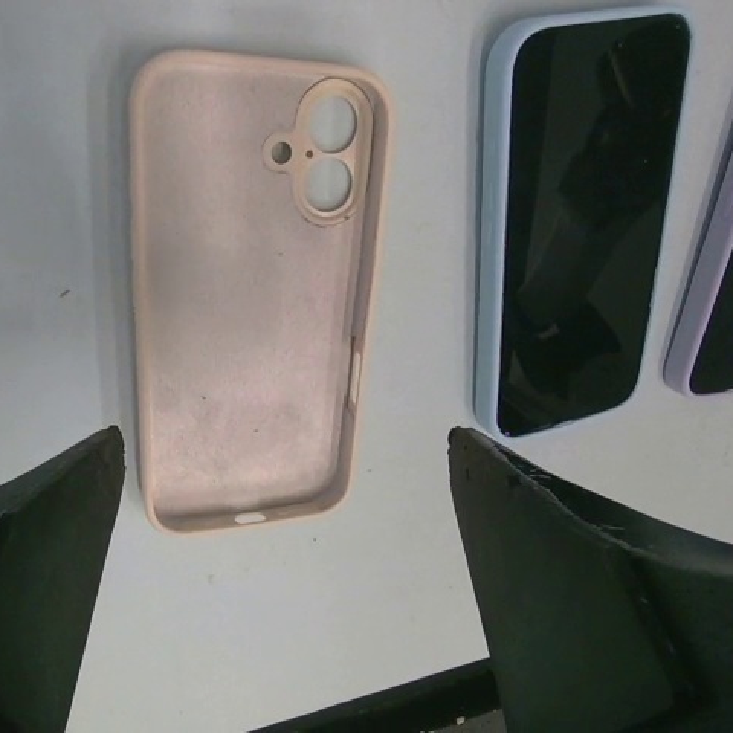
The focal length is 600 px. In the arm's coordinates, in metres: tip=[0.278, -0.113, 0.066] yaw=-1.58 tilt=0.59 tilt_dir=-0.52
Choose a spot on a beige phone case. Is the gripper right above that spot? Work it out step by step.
Beige phone case: pixel (252, 281)
Going straight down, the gripper lands at: (231, 364)
Gap right in the image ≈ 0.008 m
Gap up in the image ≈ 0.028 m
Image right, in the arm's axes = (cos(yaw), sin(yaw)) = (cos(-1.58), sin(-1.58)) = (-0.009, -1.000)
Image up, in the arm's axes = (-sin(yaw), cos(yaw)) = (1.000, -0.009)
Move = gap right * image right + gap up * image up = 0.008 * (-0.009, -1.000) + 0.028 * (1.000, -0.009) = (0.028, -0.008) m
Goal = tip + move = (0.278, -0.113) + (0.028, -0.008) = (0.306, -0.121) m
Length of the move = sqrt(0.028^2 + (-0.008)^2) = 0.029 m
Lined up (within 0.02 m)? 0.029 >= 0.02, so no
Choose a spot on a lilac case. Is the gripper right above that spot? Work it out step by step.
Lilac case: pixel (707, 289)
Going straight down, the gripper lands at: (231, 364)
Gap right in the image ≈ 0.203 m
Gap up in the image ≈ 0.012 m
Image right, in the arm's axes = (cos(yaw), sin(yaw)) = (cos(-1.58), sin(-1.58)) = (-0.009, -1.000)
Image up, in the arm's axes = (-sin(yaw), cos(yaw)) = (1.000, -0.009)
Move = gap right * image right + gap up * image up = 0.203 * (-0.009, -1.000) + 0.012 * (1.000, -0.009) = (0.010, -0.203) m
Goal = tip + move = (0.278, -0.113) + (0.010, -0.203) = (0.288, -0.316) m
Length of the move = sqrt(0.010^2 + (-0.203)^2) = 0.203 m
Lined up (within 0.02 m)? 0.203 >= 0.02, so no
